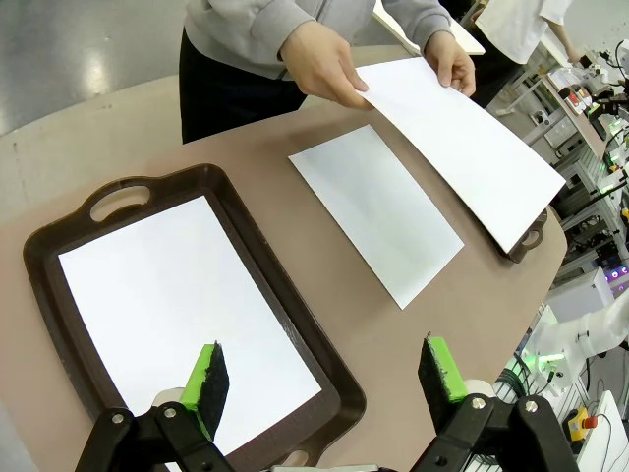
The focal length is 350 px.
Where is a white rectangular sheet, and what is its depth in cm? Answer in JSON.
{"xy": [385, 213], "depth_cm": 58.2}
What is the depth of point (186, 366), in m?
0.36
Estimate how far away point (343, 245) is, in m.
0.52
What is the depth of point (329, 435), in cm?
38.0
